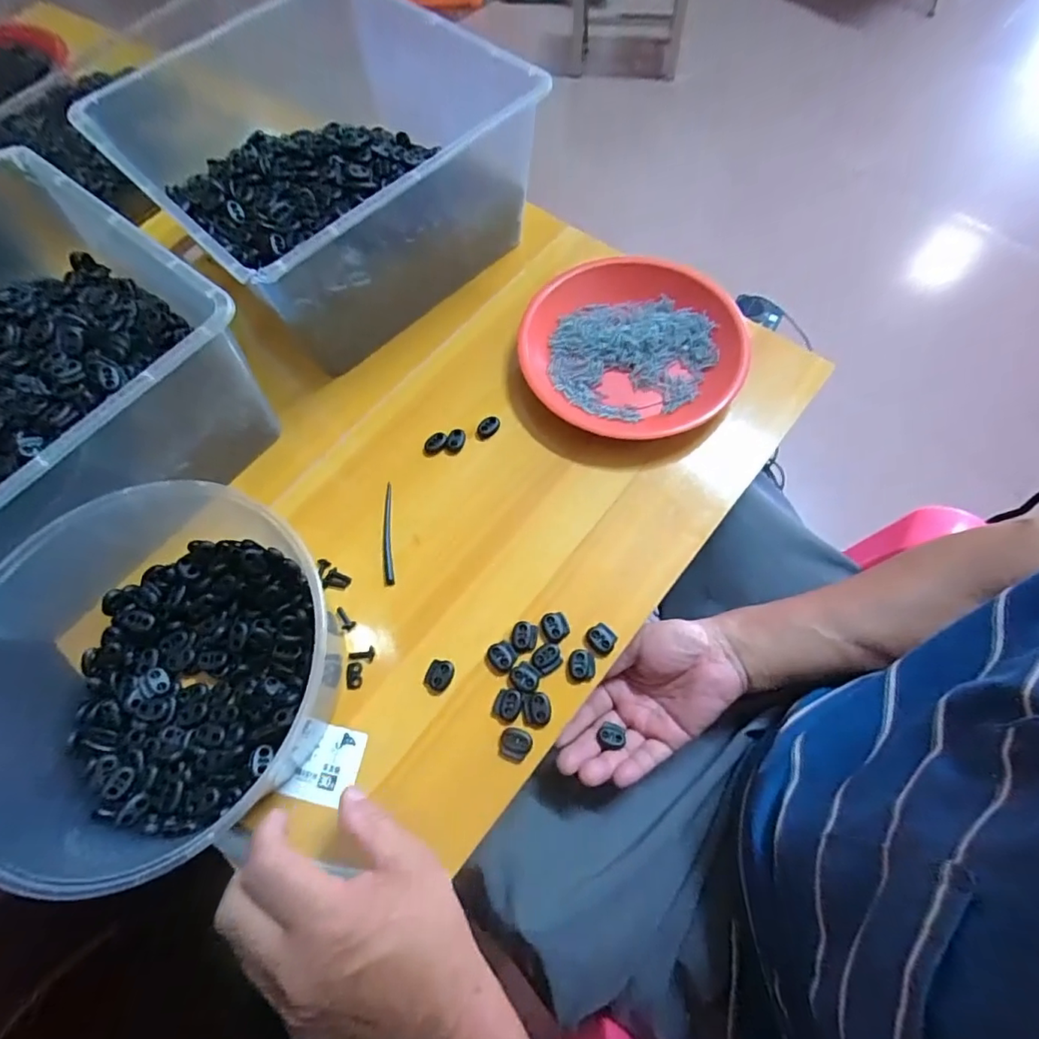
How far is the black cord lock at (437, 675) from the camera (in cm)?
39.0
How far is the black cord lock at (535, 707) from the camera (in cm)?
37.7
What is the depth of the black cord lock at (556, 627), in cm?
39.9
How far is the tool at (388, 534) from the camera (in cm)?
43.5
